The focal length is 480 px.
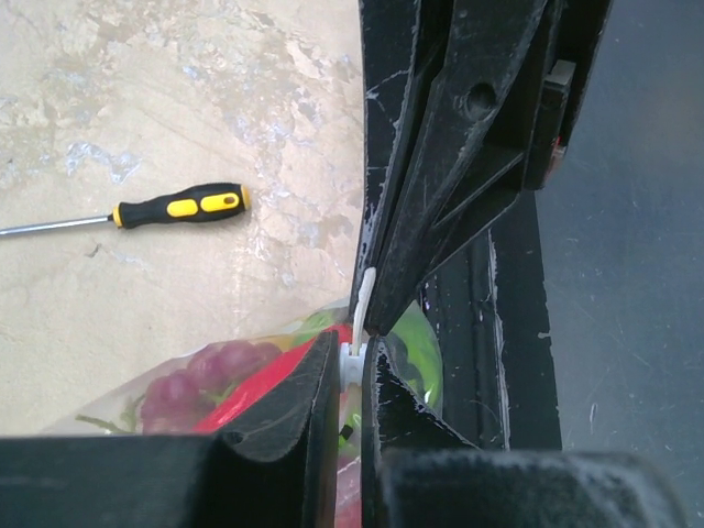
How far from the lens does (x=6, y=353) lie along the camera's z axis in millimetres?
350

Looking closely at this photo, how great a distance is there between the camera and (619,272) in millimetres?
438

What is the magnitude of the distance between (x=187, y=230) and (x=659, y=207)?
0.46 meters

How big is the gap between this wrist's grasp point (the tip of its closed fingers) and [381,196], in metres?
0.05

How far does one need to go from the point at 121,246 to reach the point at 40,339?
87mm

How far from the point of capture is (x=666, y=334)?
0.42 metres

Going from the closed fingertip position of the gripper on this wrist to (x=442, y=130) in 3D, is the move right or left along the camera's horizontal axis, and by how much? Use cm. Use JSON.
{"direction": "right", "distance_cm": 2.4}

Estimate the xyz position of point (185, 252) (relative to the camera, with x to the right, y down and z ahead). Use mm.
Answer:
(-135, -9, 393)

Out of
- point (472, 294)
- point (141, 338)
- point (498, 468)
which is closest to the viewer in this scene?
point (498, 468)

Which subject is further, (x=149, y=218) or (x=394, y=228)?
(x=149, y=218)

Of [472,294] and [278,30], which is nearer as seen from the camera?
[472,294]

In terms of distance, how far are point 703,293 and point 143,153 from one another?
0.54 meters

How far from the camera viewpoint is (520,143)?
155 mm

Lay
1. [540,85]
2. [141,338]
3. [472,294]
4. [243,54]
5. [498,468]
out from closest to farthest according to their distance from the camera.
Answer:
[498,468] → [540,85] → [141,338] → [472,294] → [243,54]

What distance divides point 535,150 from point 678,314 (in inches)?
14.85

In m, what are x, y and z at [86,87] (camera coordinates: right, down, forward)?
(-0.233, -0.156, 0.429)

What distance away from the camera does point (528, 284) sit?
1.376 feet

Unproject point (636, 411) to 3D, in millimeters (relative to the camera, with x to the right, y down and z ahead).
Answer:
(247, 128, 395)

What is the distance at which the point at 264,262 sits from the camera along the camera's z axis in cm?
40.0

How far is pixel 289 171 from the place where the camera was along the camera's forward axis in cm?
43.1

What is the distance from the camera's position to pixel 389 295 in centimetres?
14.9

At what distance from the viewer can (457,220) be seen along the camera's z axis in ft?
0.55

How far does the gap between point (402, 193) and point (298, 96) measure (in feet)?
1.16

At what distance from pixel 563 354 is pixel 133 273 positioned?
363 mm

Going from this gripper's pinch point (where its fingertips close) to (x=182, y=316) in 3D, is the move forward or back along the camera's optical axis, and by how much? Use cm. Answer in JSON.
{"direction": "forward", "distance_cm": 22.7}

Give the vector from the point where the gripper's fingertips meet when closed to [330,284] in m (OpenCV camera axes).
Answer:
(-0.019, -0.008, 0.254)

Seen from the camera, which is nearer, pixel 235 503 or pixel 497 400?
pixel 235 503
